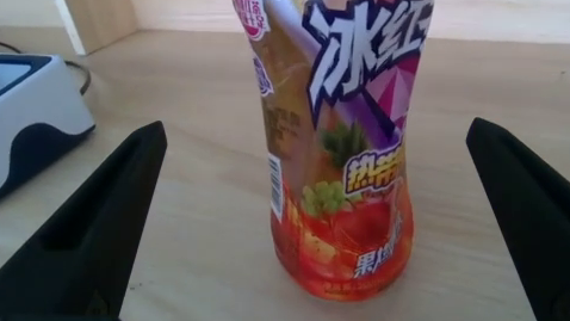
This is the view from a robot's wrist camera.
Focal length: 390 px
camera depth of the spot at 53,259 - 0.073 m
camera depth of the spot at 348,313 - 0.180 m
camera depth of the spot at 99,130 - 0.346 m
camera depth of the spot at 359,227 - 0.151 m
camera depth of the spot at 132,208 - 0.095 m
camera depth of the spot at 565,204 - 0.085 m
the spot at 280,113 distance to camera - 0.133 m
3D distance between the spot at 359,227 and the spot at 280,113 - 0.054 m
